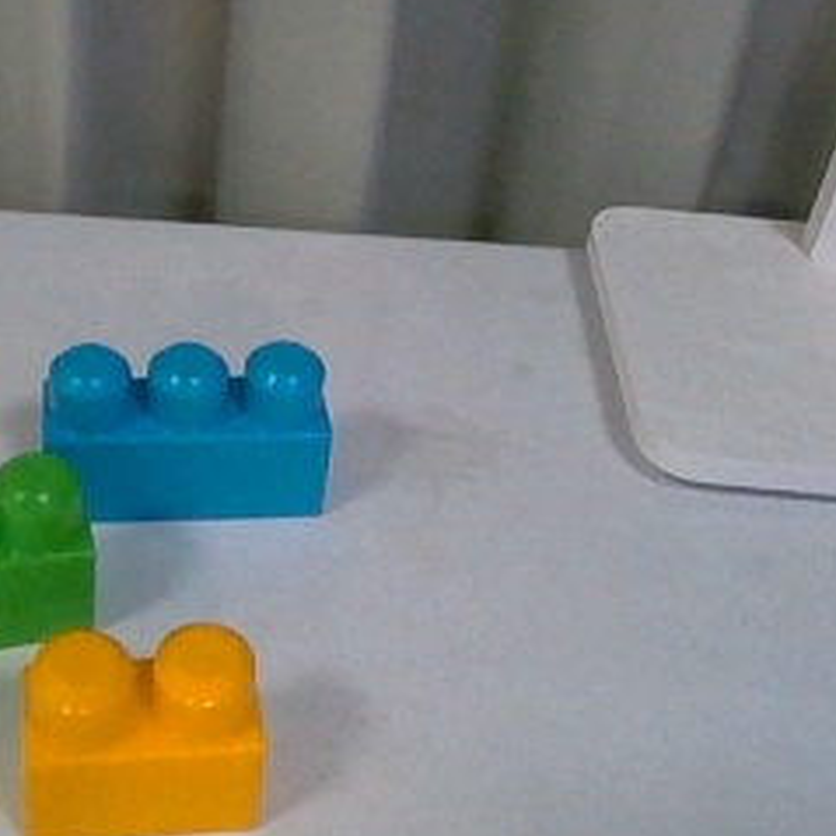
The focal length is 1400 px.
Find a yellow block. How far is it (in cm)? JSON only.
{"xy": [138, 746], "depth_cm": 36.6}
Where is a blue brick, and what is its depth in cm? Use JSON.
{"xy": [187, 442], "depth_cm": 46.8}
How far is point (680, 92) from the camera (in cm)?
64.8
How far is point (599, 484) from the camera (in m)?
0.523
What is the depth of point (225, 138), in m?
0.690
